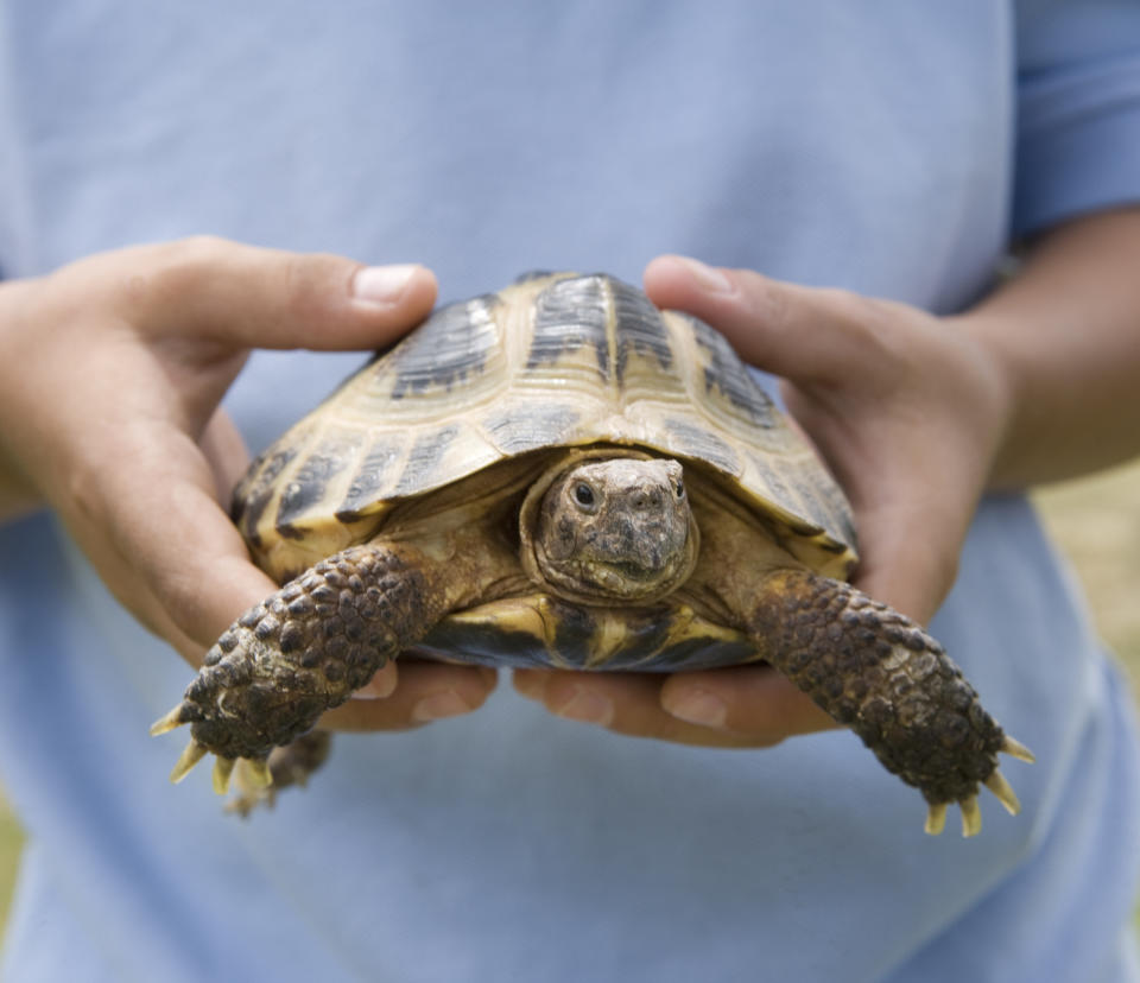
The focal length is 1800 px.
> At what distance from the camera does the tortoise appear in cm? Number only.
34.4
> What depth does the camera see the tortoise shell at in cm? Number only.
34.6
